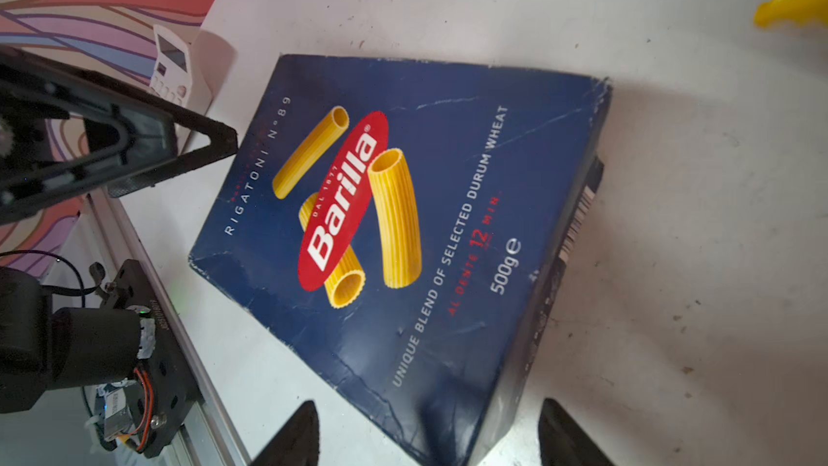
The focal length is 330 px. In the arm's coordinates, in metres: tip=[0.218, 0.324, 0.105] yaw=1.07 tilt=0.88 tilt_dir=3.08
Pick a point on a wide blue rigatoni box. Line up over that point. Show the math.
Wide blue rigatoni box: at (404, 200)
Where the gripper would land: (445, 405)
Gap right in the image: about -0.017 m
Gap up in the image: about 0.072 m
Image right, in the arm's axes = (cos(yaw), sin(yaw)) = (cos(1.07), sin(1.07)) = (0.480, 0.877)
Image up, in the arm's axes = (-sin(yaw), cos(yaw)) = (-0.877, 0.480)
Move = gap right * image right + gap up * image up = -0.017 * (0.480, 0.877) + 0.072 * (-0.877, 0.480) = (-0.071, 0.020) m
New position = tip + move = (0.218, 0.324) + (-0.071, 0.020) = (0.147, 0.344) m
Length of the move = sqrt((-0.071)^2 + 0.020^2) = 0.074 m
Already lined up (within 0.02 m)? 0.074 >= 0.02, so no
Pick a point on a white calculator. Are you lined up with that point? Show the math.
White calculator: at (176, 83)
Where the gripper would land: (445, 405)
Gap right in the image: about -0.338 m
Gap up in the image: about 0.282 m
Image right, in the arm's axes = (cos(yaw), sin(yaw)) = (cos(1.07), sin(1.07)) = (0.480, 0.877)
Image up, in the arm's axes = (-sin(yaw), cos(yaw)) = (-0.877, 0.480)
Move = gap right * image right + gap up * image up = -0.338 * (0.480, 0.877) + 0.282 * (-0.877, 0.480) = (-0.410, -0.161) m
New position = tip + move = (0.218, 0.324) + (-0.410, -0.161) = (-0.192, 0.163) m
Length of the move = sqrt((-0.410)^2 + (-0.161)^2) = 0.440 m
Lined up (within 0.02 m)? 0.440 >= 0.02, so no
